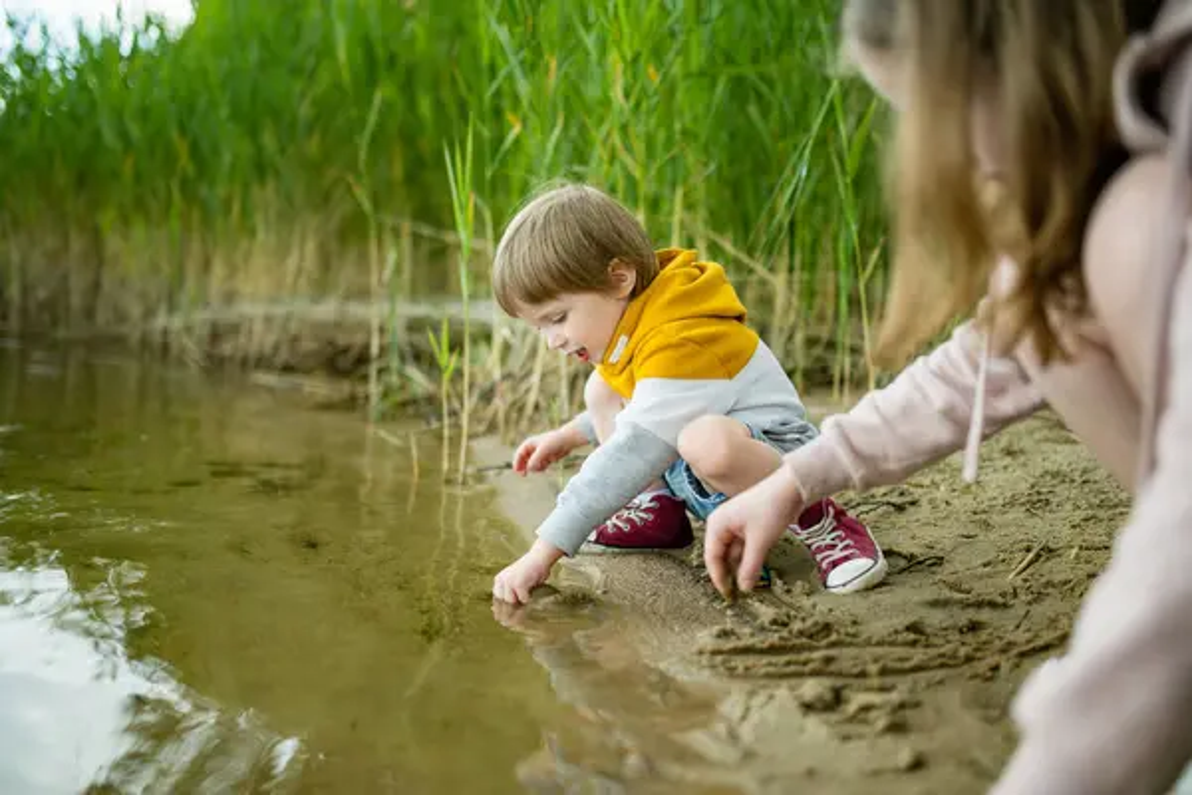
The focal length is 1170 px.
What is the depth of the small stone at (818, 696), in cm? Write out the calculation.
Opposite edges: (794, 695), (843, 696)
Physical size ≈ 4.9 cm
Size in pixels = √((843 - 794)² + (696 - 695)²) = 49 px
Depth = focal length × physical size / size in pixels = 1170 × 4.9 / 49 = 117.0 cm
